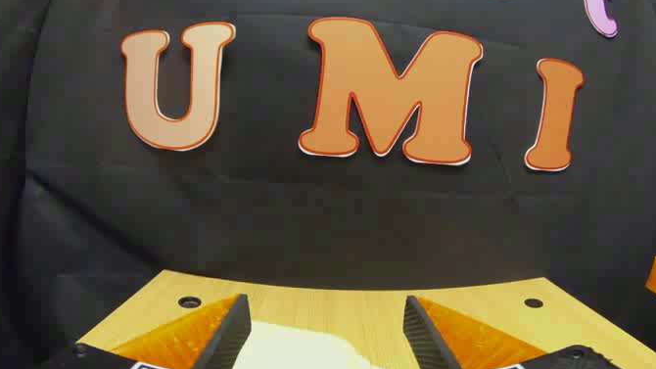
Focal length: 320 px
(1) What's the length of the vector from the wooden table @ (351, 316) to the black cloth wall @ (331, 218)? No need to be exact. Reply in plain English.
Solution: approx 11 inches
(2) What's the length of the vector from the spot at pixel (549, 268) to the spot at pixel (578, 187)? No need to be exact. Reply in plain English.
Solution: approx 11 inches
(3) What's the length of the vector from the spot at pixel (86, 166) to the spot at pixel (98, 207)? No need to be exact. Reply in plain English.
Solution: approx 5 inches
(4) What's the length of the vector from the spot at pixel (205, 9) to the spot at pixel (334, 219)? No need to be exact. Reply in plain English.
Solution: approx 24 inches
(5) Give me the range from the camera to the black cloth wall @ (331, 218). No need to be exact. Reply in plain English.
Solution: It's roughly 28 inches from the lens.
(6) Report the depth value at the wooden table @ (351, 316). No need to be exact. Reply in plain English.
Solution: I'd estimate 27 inches.
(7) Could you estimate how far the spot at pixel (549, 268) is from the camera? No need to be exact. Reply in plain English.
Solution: Maybe 27 inches.
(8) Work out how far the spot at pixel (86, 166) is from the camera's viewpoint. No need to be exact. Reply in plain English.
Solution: The camera is 26 inches from the spot at pixel (86, 166).
